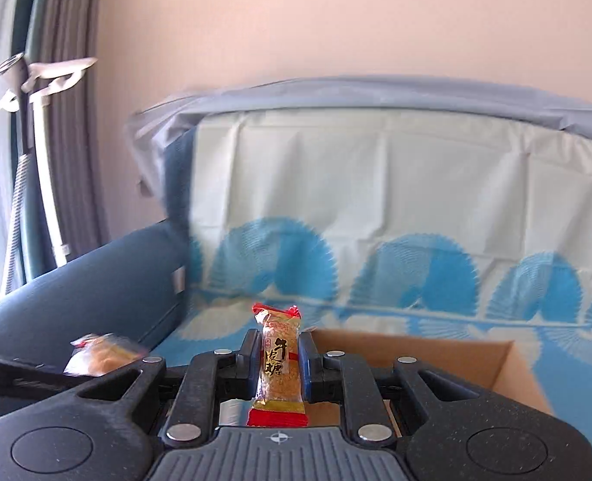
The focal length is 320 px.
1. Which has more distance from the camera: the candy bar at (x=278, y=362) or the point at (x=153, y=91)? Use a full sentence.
Between the point at (x=153, y=91) and the candy bar at (x=278, y=362), the more distant from the lens is the point at (x=153, y=91).
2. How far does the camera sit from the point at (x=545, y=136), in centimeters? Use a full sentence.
The distance between the lens and the point at (x=545, y=136) is 53.1 centimeters.
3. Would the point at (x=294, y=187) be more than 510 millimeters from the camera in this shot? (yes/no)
yes
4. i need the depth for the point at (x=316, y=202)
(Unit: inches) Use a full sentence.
The point at (x=316, y=202) has a depth from the camera of 25.1 inches.
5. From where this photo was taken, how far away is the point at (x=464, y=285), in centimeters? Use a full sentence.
The z-distance from the camera to the point at (x=464, y=285) is 59.1 centimeters.
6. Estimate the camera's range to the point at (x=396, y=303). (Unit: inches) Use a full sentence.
From the viewpoint of this photo, the point at (x=396, y=303) is 24.3 inches away.
